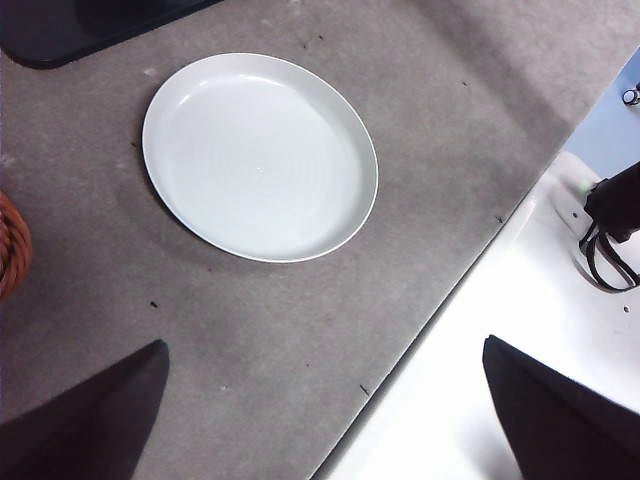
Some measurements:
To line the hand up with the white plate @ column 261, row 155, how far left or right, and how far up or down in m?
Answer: Left by 0.055 m / up by 0.007 m
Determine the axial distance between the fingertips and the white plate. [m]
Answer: Around 0.265 m
